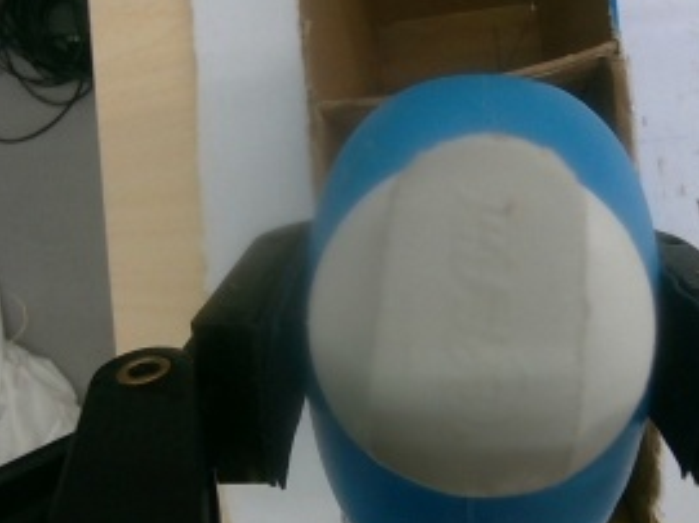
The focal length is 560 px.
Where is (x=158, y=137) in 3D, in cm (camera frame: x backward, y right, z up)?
(-40.0, -13.0, 8.6)

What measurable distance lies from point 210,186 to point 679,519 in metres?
0.35

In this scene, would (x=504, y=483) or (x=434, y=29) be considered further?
(x=434, y=29)

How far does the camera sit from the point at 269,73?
36.7cm

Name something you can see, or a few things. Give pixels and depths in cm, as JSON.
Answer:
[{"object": "cardboard divider", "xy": [576, 65], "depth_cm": 16.2}]

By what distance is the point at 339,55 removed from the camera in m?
0.22

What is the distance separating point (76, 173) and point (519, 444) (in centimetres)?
125.0

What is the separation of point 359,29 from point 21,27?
1119 millimetres

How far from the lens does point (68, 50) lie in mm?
1112

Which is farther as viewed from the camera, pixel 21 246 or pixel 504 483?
pixel 21 246

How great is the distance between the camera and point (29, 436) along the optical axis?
114.6 cm

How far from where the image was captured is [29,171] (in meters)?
1.20

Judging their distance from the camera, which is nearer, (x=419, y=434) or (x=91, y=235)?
(x=419, y=434)

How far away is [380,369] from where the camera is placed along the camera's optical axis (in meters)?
0.07

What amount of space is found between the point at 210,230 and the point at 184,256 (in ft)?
0.10

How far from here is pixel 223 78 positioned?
1.235 feet

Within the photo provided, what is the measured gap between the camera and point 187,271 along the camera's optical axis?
0.40m

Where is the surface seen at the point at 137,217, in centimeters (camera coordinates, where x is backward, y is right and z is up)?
(-40.5, -14.5, 3.1)
